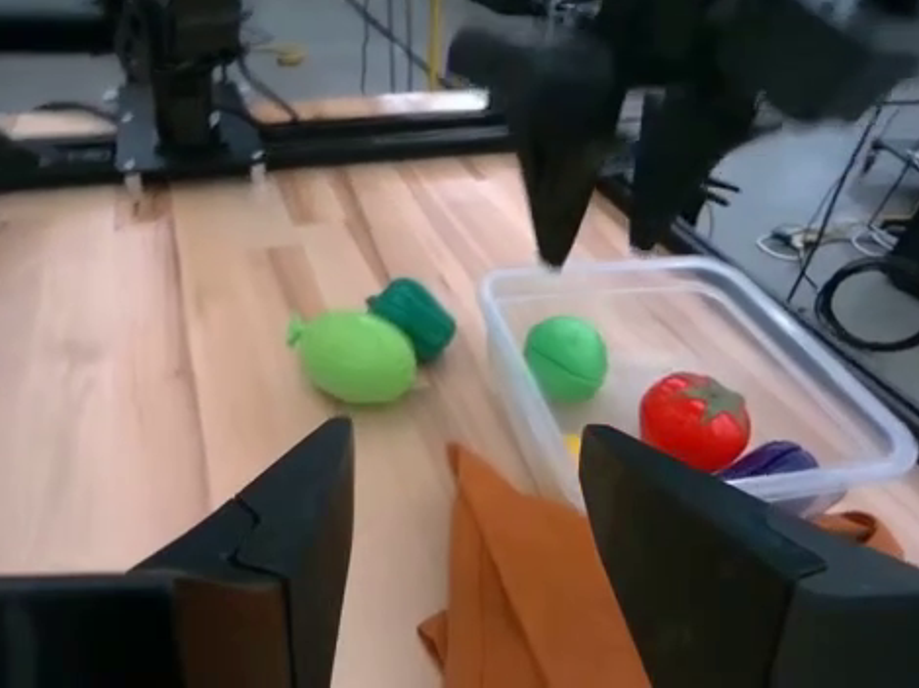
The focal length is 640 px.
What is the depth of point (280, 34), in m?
3.44
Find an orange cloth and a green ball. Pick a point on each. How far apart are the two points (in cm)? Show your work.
Orange cloth: at (530, 632), depth ≈ 23.0 cm
Green ball: at (566, 348), depth ≈ 35.3 cm
Difference in the image plane ≈ 11.1 cm
Depth difference = 35.3 - 23.0 = 12.3 cm
Distance = √(difference in the image plane² + depth difference²) = √(11.1² + 12.3²) = 16.6 cm
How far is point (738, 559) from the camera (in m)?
0.07
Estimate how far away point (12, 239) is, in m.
0.48
